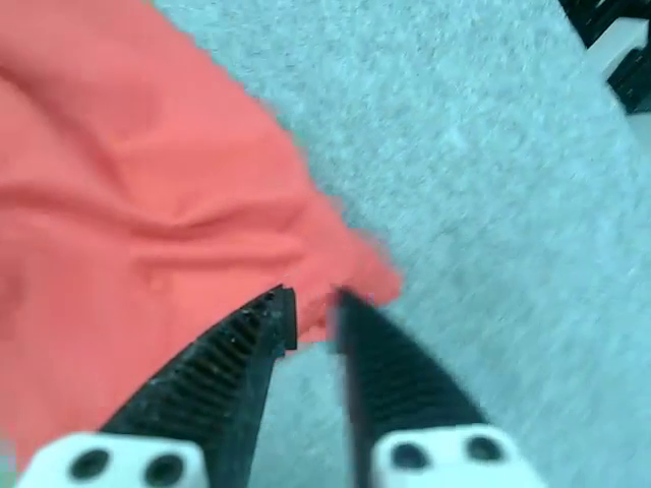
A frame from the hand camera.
Say the depth of the spot at 478,423. In cm, please.
8.3 centimeters
Out of the spot at 375,413 and the spot at 347,104, which is closer in?
The spot at 375,413
Ranking the spot at 194,404 and the spot at 390,112 by distance from the camera, which comes out farther?
The spot at 390,112
Along the viewing direction, how far away is the spot at 357,256? In cm, please.
24.6 centimeters
